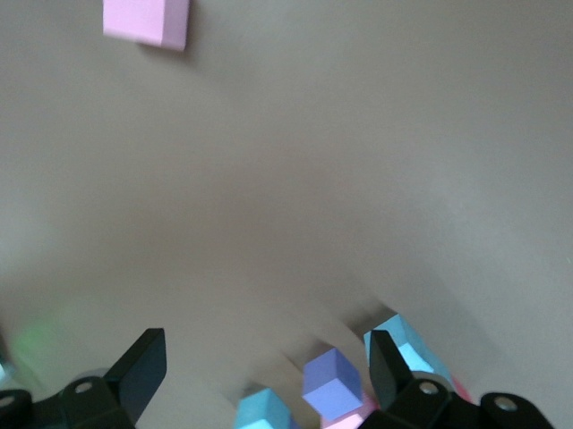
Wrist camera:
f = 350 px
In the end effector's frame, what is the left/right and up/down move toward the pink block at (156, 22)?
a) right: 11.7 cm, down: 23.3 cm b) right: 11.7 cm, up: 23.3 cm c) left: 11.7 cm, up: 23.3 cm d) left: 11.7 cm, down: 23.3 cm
c)
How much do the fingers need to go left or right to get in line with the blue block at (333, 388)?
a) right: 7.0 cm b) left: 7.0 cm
a)
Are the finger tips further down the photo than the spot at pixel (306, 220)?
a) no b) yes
b)
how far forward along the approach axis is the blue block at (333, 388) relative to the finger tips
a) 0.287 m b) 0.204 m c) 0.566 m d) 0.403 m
a)
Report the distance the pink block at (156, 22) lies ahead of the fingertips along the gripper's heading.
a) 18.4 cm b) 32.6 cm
a)
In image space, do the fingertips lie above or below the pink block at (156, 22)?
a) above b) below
b)
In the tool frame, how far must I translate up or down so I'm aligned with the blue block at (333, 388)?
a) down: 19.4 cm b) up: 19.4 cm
a)
